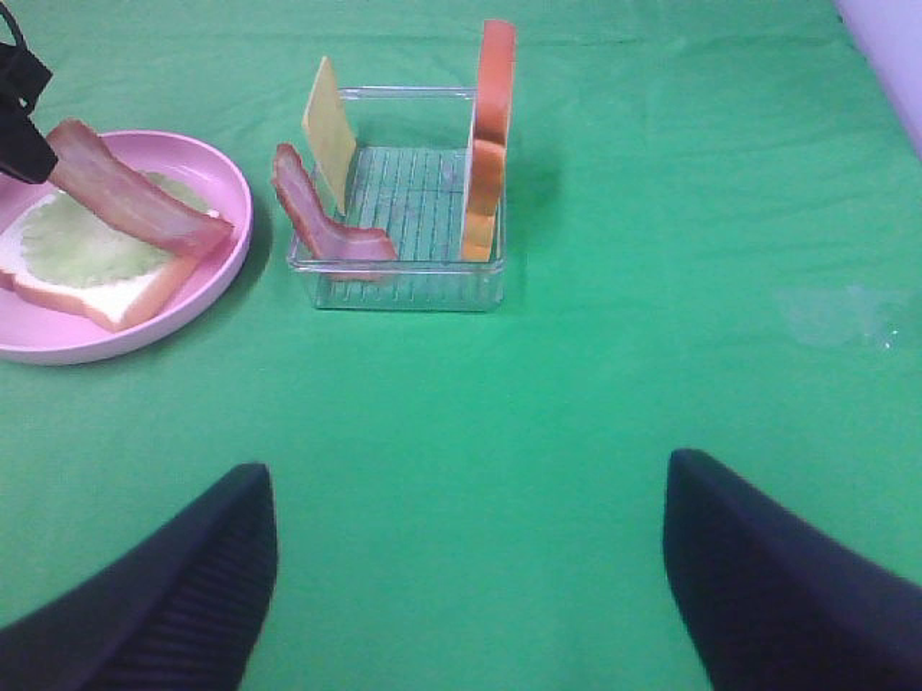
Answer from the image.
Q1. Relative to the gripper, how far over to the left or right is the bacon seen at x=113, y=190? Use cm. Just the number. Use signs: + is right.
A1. -21.1

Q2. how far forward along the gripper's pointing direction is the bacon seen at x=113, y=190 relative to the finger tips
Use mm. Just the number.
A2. 359

